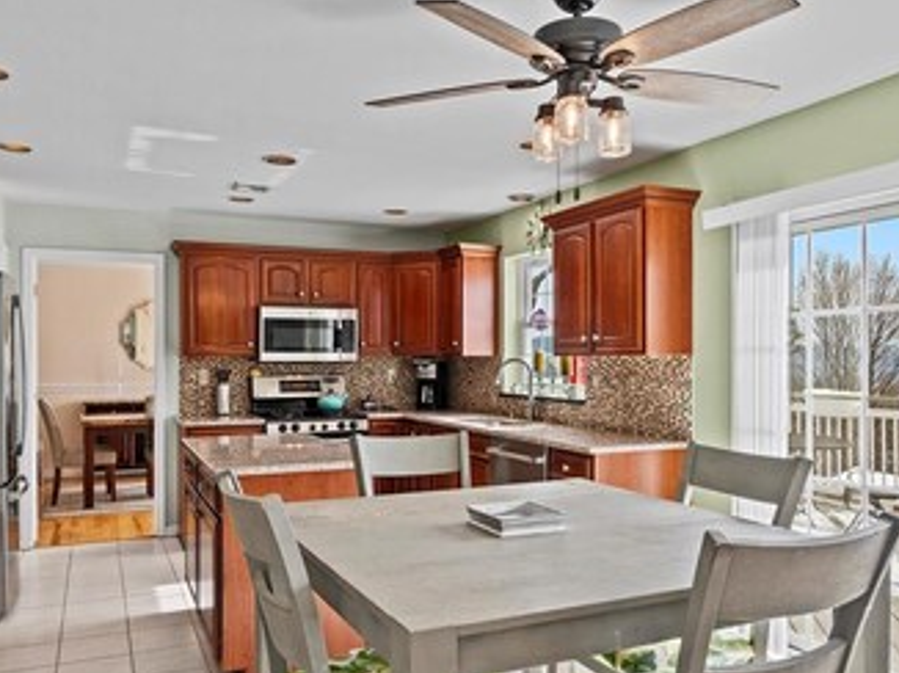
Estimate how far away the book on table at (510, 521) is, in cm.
210.0
